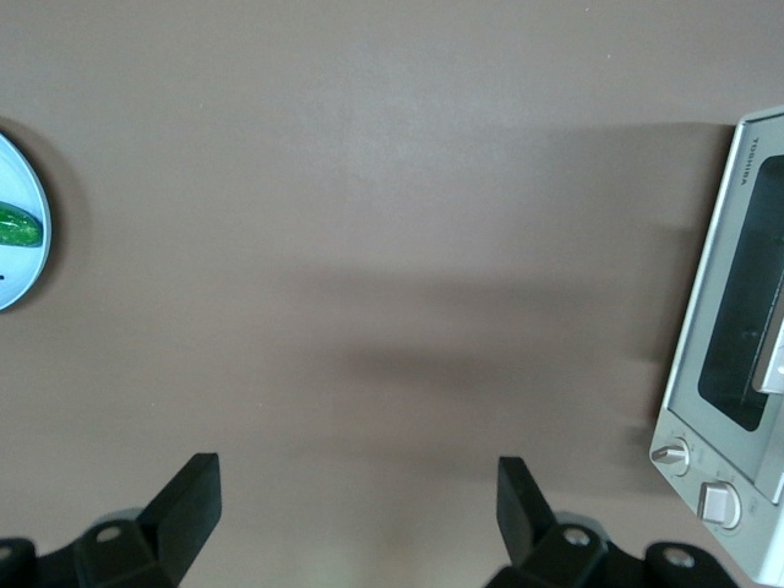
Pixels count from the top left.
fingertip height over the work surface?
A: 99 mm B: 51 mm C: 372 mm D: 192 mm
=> C: 372 mm
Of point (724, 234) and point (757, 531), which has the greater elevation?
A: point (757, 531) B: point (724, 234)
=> A: point (757, 531)
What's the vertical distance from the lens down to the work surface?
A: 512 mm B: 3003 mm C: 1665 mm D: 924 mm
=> A: 512 mm
